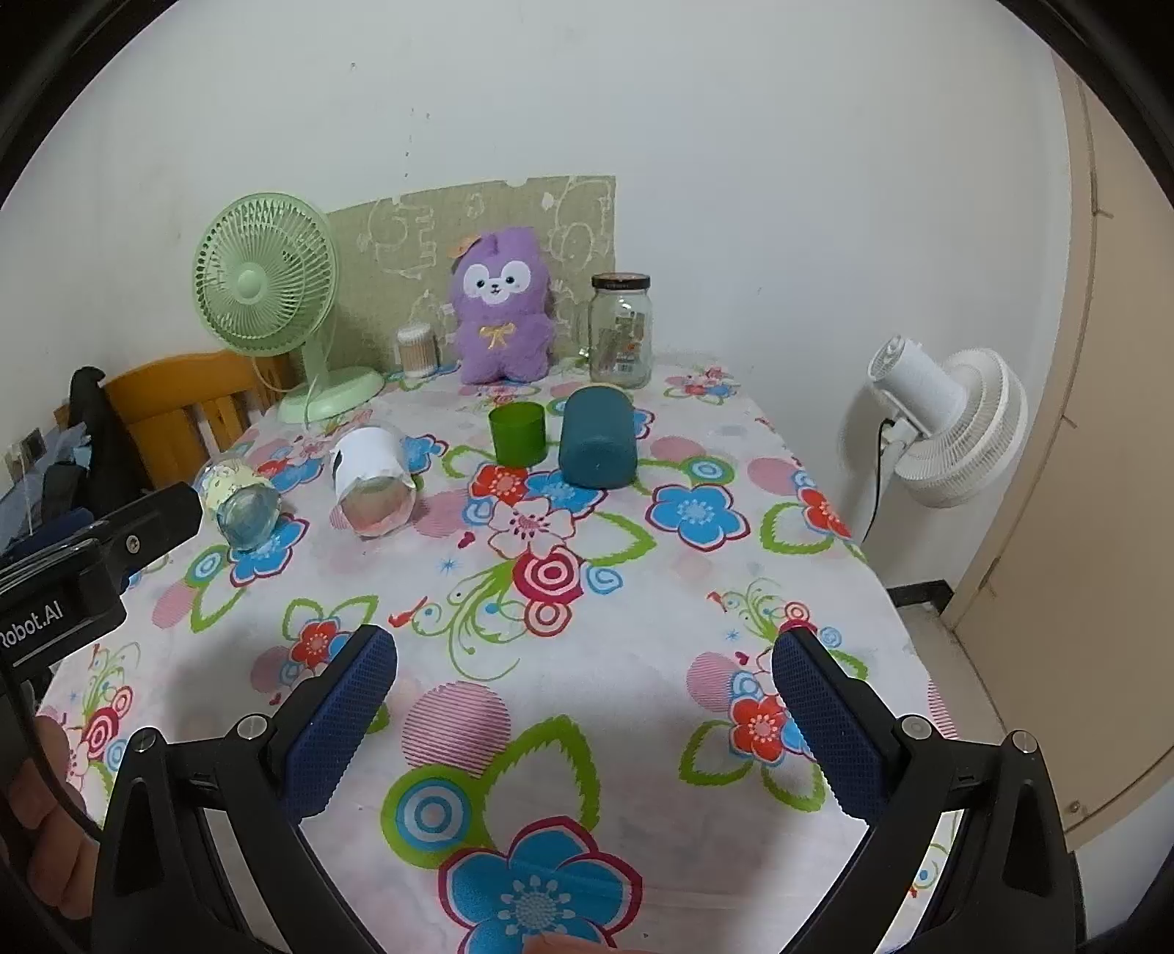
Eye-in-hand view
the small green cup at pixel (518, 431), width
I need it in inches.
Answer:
I'd estimate 1.9 inches.
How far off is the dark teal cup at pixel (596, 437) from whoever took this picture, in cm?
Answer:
Around 35.6 centimetres.
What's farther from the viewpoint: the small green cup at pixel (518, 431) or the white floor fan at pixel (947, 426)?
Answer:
Looks like the white floor fan.
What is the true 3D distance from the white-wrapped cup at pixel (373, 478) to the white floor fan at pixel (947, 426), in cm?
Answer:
I get 74.7 centimetres.
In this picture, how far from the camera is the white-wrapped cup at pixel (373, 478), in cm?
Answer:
Close to 29.7 centimetres.
